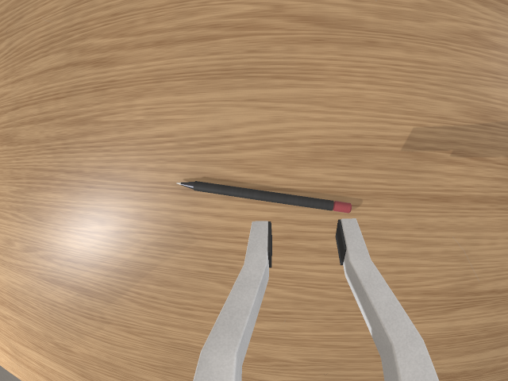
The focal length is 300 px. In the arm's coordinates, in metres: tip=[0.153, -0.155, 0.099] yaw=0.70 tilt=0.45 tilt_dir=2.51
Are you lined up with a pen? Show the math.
Pen: pixel (269, 196)
Spot straight below the gripper: (308, 193)
Gap right in the picture: about -0.026 m
Gap up in the picture: about 0.001 m
Picture right, in the arm's axes = (cos(yaw), sin(yaw)) = (cos(0.70), sin(0.70)) = (0.765, 0.644)
Picture up, in the arm's axes = (-sin(yaw), cos(yaw)) = (-0.644, 0.765)
Move = gap right * picture right + gap up * picture up = -0.026 * (0.765, 0.644) + 0.001 * (-0.644, 0.765) = (-0.021, -0.016) m
New position = tip + move = (0.153, -0.155) + (-0.021, -0.016) = (0.132, -0.171) m
Length of the move = sqrt((-0.021)^2 + (-0.016)^2) = 0.026 m
Lined up (within 0.02 m)? 0.026 >= 0.02, so no
